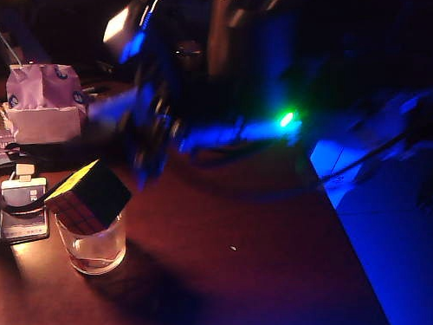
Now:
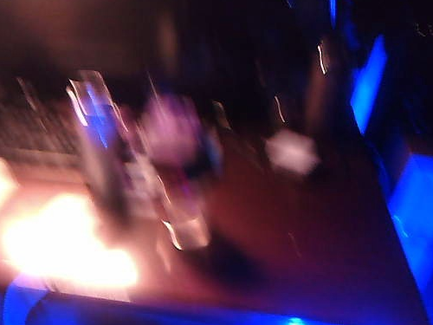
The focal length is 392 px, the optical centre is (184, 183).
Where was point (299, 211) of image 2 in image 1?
[230, 203]
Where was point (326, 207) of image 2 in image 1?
[258, 191]
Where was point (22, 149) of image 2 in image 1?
out of view
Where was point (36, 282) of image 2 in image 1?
out of view
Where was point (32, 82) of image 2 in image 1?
out of view
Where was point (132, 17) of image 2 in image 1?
out of view
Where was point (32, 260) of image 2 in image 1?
out of view
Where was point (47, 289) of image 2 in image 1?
out of view
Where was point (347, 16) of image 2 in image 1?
out of view
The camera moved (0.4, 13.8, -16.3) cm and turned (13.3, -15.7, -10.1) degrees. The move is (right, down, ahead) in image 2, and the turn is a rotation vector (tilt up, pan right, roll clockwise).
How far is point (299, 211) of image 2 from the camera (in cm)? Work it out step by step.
Match in image 1: (230, 203)
Lens distortion: small
Corrected for the turn = (230, 203) rotated by (-13.3, 15.7, 10.1) degrees = (337, 321)
Shift in y = 321 − 211 = 110 px
Pixels from centre = 321 − 183 = 138 px
Depth = (focal length × move down − pixels from centre × move ahead) ÷ shift = (392 × 13.8 − 138 × (-16.3)) ÷ 110 = (5409.6 − (-2249.4)) ÷ 110 = 7659 ÷ 110 = 69.6 cm
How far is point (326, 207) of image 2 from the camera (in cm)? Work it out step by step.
Match in image 1: (258, 191)
Lens distortion: small
Corrected for the turn = (258, 191) rotated by (-13.3, 15.7, 10.1) degrees = (372, 315)
Shift in y = 315 − 207 = 108 px
Pixels from centre = 315 − 183 = 132 px
Depth = (focal length × move down − pixels from centre × move ahead) ÷ shift = (392 × 13.8 − 132 × (-16.3)) ÷ 108 = (5409.6 − (-2151.6)) ÷ 108 = 7561.2 ÷ 108 = 70.0 cm
